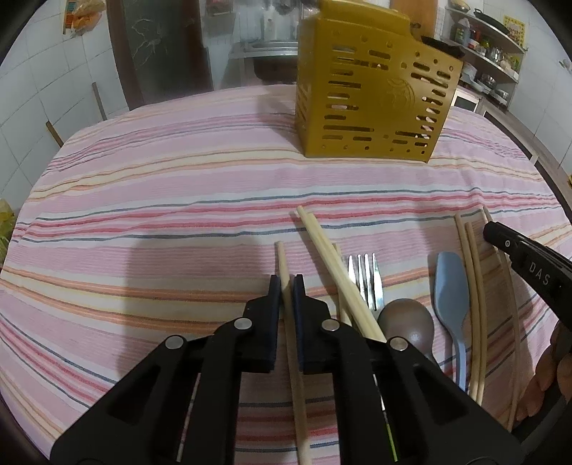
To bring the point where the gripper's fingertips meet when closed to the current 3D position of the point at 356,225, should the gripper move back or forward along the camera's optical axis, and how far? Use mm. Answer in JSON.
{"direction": "forward", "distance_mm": 20}

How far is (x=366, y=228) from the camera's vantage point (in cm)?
14.9

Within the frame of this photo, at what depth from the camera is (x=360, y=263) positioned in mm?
133

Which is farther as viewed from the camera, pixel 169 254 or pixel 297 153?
pixel 297 153

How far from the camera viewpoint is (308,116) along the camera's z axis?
0.170m

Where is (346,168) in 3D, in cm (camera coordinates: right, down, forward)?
(5.4, -5.3, 18.9)

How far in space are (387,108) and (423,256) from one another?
130mm

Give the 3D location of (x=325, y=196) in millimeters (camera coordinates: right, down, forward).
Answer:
(30, -24, 166)

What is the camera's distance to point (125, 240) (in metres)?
0.137

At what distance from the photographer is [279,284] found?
117 mm

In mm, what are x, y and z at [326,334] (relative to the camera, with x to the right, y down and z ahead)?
(14, 37, 69)

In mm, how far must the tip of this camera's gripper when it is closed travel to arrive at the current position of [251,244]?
34

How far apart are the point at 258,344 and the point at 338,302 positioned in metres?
0.065

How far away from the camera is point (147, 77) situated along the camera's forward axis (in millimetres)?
1004

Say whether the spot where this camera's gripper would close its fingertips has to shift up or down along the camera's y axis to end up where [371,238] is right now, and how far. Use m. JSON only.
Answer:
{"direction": "up", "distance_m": 0.028}

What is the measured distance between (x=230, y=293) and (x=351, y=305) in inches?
2.68

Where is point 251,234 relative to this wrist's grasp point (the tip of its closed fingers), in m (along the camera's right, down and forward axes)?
(-0.023, -0.030, 0.015)

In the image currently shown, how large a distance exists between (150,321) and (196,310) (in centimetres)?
3.2

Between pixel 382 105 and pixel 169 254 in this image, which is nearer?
pixel 169 254

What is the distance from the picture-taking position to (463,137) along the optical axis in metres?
0.255

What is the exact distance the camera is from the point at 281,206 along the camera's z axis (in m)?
0.160

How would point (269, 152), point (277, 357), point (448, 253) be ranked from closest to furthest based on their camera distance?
1. point (277, 357)
2. point (448, 253)
3. point (269, 152)

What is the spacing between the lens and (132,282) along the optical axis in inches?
4.67

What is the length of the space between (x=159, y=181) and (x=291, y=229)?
12.9 cm

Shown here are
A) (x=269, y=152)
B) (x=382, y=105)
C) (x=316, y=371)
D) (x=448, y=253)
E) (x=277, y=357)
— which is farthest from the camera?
(x=269, y=152)

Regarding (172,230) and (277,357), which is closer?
(277,357)

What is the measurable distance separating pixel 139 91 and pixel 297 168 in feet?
5.323
